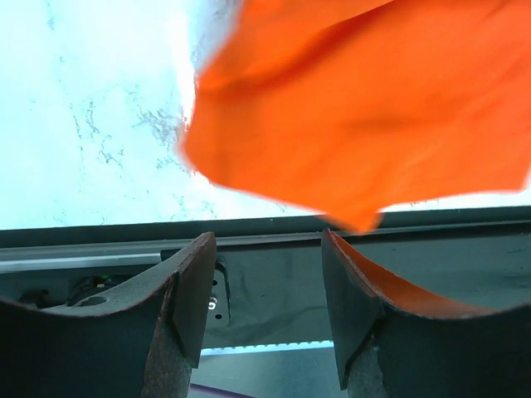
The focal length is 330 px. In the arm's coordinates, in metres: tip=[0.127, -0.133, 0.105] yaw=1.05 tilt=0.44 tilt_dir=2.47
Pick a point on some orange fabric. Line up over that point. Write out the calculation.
Orange fabric: pixel (345, 109)
Going straight down, the gripper lands at: (258, 170)
Gap right in the image ~ 0.058 m
Gap up in the image ~ 0.043 m
Image right, in the arm's axes = (cos(yaw), sin(yaw)) = (cos(1.05), sin(1.05)) = (0.498, 0.867)
Image up, in the arm's axes = (-sin(yaw), cos(yaw)) = (-0.867, 0.498)
Move = gap right * image right + gap up * image up = 0.058 * (0.498, 0.867) + 0.043 * (-0.867, 0.498) = (-0.008, 0.072) m
Goal = tip + move = (0.127, -0.133) + (-0.008, 0.072) = (0.119, -0.061) m
Length of the move = sqrt((-0.008)**2 + 0.072**2) = 0.072 m
Already lined up (within 0.02 m)? 0.072 >= 0.02, so no
